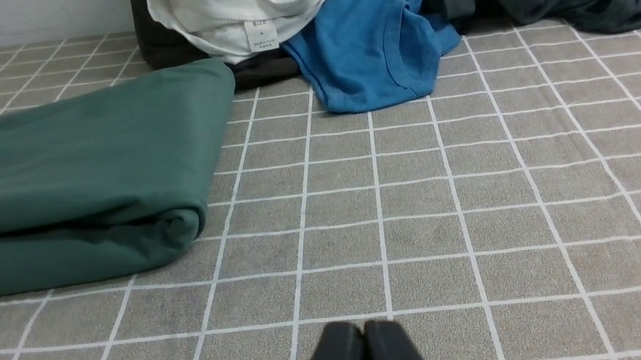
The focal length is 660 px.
The image puts the surface at (99, 190) at a depth of 38.7 cm.
In the comparison between the surface at (289, 331) and the surface at (181, 25), the closer to the camera is the surface at (289, 331).
Comparing the surface at (557, 223) and the surface at (281, 31), the smaller distance from the camera belongs to the surface at (557, 223).
Measured in 3D, the distance from the surface at (557, 223) to the surface at (403, 307) is 11.1 cm.
The surface at (119, 244) appears at a camera distance of 38.6 cm.
A string stretched from the surface at (119, 244) to the surface at (281, 31) would measure 28.1 cm.
Measured from the camera, the surface at (403, 307) is 34.0 cm away.
The direct distance between the surface at (99, 190) and the surface at (181, 25) works out to 26.9 cm.
